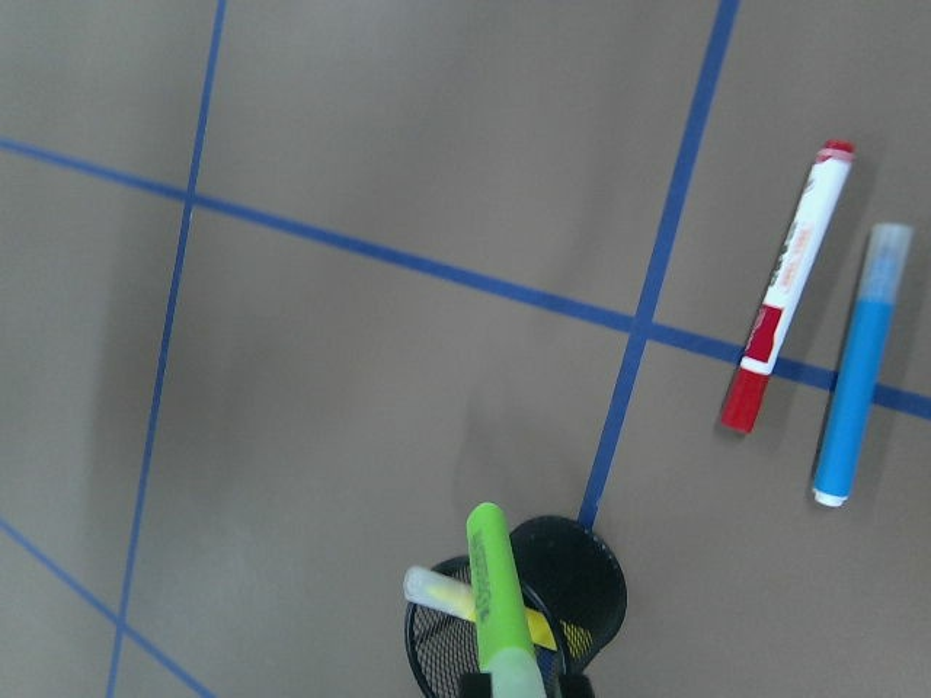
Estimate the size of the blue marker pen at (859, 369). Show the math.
True span ~ 13.5 cm
Edge pixels: (827, 505), (894, 224)
Span in the image = sqrt((894 - 827)**2 + (505 - 224)**2) = 289 px
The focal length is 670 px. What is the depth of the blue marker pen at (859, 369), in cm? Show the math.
Depth = focal length * true span / span in the image = 670 * 13.5 / 289 = 31.3 cm
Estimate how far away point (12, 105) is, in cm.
71.6
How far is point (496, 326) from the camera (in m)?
0.420
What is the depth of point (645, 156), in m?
0.371
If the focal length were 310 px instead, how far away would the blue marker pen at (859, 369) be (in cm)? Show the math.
Depth = focal length * true span / span in the image = 310 * 13.5 / 289 = 14.5 cm
